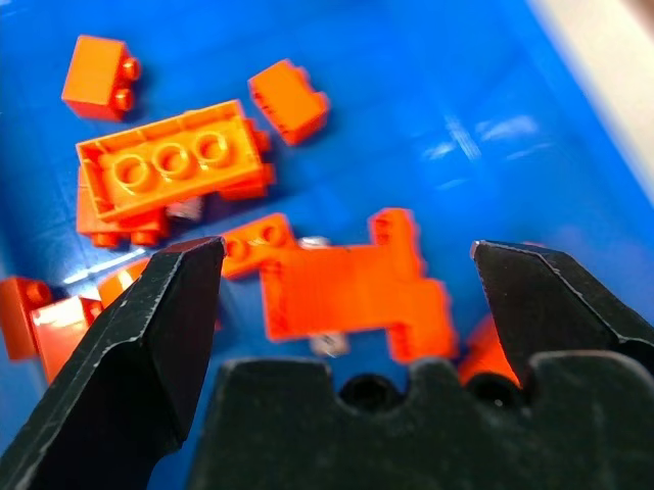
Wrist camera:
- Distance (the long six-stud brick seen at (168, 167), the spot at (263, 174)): 3.4 centimeters
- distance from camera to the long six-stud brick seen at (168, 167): 14.5 centimeters
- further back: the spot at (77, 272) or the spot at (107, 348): the spot at (77, 272)
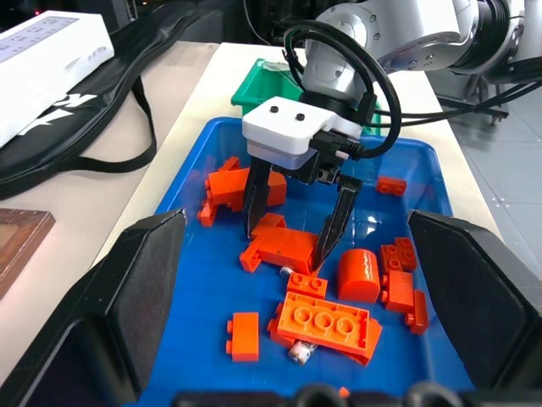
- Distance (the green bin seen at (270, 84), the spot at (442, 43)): 24.8 centimeters
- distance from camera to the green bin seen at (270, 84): 44.1 centimeters
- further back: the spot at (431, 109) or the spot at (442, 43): the spot at (431, 109)
